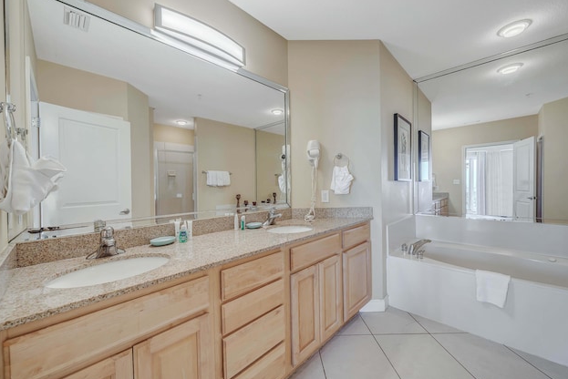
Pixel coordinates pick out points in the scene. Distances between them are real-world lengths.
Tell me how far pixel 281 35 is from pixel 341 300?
7.58ft

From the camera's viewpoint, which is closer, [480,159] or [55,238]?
[55,238]

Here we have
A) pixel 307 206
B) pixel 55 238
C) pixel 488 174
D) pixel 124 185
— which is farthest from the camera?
pixel 488 174

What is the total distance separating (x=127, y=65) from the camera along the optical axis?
4.37 feet

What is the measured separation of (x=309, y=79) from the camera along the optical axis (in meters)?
2.31

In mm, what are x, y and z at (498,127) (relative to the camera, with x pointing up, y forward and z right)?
(674, 2655, 2315)

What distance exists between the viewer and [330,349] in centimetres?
175

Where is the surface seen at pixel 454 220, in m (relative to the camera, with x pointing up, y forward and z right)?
(-0.35, 2.76, 1.93)

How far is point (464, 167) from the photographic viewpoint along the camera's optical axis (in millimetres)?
2873

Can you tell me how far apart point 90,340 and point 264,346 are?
806 millimetres

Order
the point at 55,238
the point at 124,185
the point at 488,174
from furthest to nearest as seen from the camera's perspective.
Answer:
the point at 488,174 → the point at 124,185 → the point at 55,238

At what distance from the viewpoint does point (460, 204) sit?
2.82m

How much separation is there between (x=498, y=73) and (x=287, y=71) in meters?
2.20

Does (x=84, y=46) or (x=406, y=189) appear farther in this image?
(x=406, y=189)

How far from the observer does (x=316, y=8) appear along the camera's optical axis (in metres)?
1.85

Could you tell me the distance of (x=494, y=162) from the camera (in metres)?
2.70

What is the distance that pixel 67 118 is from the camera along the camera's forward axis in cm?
112

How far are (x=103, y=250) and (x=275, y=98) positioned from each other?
174 cm

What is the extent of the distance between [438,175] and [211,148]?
2.76 m

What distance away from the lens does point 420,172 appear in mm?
3043

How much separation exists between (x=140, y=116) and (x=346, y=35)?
1.85 meters

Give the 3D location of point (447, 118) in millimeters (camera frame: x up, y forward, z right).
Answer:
(883, 3069, 2043)

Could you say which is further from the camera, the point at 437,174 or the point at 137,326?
the point at 437,174
